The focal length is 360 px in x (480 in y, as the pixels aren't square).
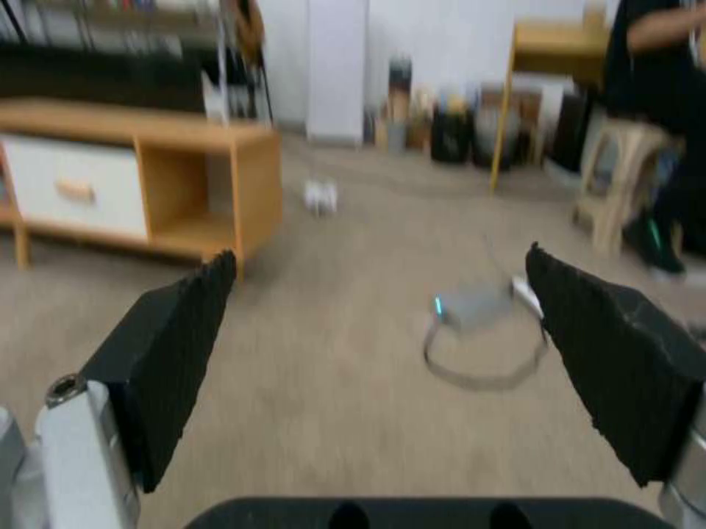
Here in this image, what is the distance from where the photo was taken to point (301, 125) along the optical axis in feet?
13.066

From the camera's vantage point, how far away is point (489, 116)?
2.863 meters

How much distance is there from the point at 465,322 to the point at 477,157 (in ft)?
7.083

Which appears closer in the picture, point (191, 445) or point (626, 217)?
point (191, 445)

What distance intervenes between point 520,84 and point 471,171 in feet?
3.881

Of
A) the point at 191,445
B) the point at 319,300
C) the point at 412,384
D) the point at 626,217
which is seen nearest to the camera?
the point at 191,445

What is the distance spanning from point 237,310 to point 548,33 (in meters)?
2.124

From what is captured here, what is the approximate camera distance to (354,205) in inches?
78.90

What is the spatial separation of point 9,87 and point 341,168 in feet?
5.946

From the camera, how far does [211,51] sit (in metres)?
2.491

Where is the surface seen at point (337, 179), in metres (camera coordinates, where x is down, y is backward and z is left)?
(-0.442, -2.419, 0.109)

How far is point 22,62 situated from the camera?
1.321 metres

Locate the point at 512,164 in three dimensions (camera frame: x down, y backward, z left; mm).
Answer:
(-661, -3062, -1360)

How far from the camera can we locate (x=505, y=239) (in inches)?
67.44

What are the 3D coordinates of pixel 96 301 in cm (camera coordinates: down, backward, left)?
(7.9, -108.0, 78.2)

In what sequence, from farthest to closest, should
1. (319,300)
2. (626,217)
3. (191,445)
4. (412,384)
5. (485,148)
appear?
1. (485,148)
2. (626,217)
3. (319,300)
4. (412,384)
5. (191,445)

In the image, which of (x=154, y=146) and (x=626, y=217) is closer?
(x=154, y=146)

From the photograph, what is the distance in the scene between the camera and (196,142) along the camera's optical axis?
929mm

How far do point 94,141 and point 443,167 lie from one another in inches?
96.39

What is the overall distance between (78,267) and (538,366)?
149.2 cm

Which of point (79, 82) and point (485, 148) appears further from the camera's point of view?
point (485, 148)

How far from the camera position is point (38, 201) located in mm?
1097

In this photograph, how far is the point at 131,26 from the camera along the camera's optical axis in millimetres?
2264
